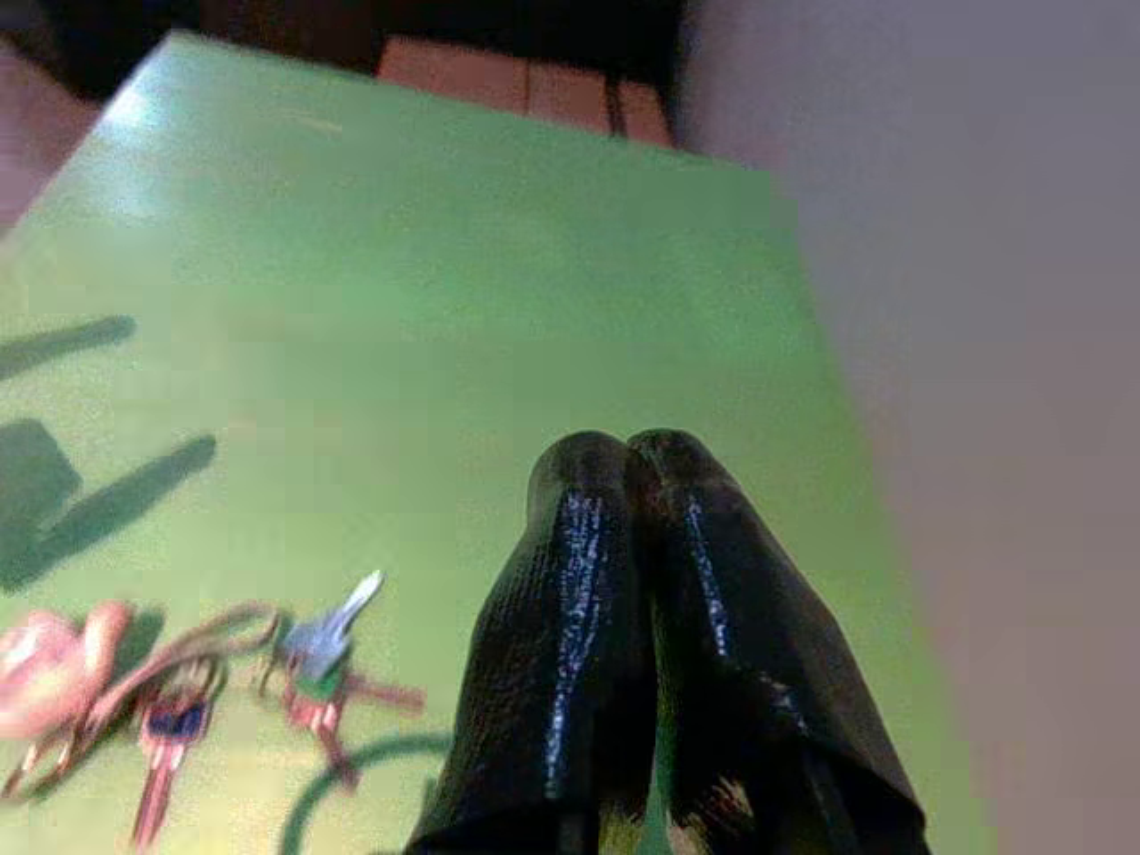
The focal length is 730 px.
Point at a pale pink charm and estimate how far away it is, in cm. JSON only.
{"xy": [54, 667], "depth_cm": 22.2}
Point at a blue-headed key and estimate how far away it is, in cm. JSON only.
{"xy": [314, 642], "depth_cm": 25.4}
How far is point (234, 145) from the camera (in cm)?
42.8
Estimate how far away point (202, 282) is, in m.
0.35
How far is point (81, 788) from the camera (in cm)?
21.4
